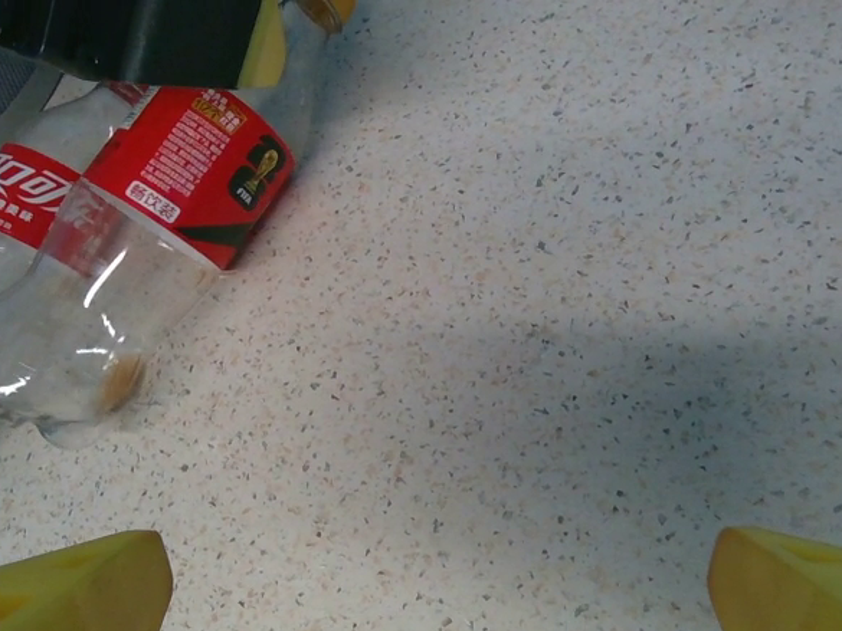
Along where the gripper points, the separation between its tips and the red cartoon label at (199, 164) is 18 centimetres.
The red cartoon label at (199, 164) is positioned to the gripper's left.
